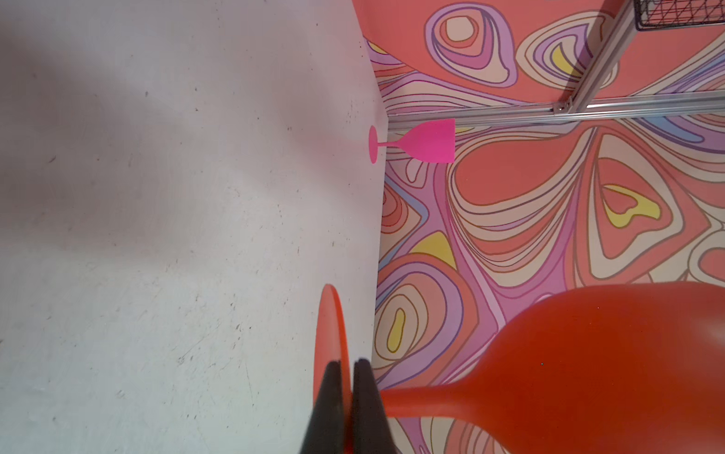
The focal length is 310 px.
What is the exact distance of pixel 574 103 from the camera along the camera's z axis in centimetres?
73.9

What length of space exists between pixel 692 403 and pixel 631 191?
79.1 cm

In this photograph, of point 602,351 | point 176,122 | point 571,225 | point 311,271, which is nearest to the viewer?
point 602,351

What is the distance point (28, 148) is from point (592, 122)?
96.8 centimetres

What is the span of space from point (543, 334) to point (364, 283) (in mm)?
521

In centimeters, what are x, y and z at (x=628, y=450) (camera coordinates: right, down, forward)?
(7.8, 6.1, 10.2)

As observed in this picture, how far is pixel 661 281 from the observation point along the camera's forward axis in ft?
2.19

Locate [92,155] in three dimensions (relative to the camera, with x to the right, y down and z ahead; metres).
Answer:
(-0.128, -0.031, 0.135)

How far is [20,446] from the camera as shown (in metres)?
0.12

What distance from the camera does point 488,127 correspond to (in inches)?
32.68

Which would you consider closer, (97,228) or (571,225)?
(97,228)

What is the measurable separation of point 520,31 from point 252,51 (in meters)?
0.57

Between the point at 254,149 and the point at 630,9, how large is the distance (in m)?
0.63

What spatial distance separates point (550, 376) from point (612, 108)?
34.57 inches

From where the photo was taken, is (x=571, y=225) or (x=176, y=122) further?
(x=571, y=225)

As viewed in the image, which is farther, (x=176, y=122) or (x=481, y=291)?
(x=481, y=291)

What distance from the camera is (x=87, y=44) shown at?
129 millimetres

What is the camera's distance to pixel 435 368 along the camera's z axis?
2.382 ft

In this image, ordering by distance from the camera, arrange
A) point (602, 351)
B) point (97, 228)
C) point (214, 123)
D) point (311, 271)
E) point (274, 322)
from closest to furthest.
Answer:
point (602, 351) < point (97, 228) < point (214, 123) < point (274, 322) < point (311, 271)

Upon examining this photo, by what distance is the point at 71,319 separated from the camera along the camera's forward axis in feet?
0.43

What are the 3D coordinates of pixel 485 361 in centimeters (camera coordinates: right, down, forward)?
(4.5, 4.6, 12.3)

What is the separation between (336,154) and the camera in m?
0.45

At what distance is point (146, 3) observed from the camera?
0.509 feet
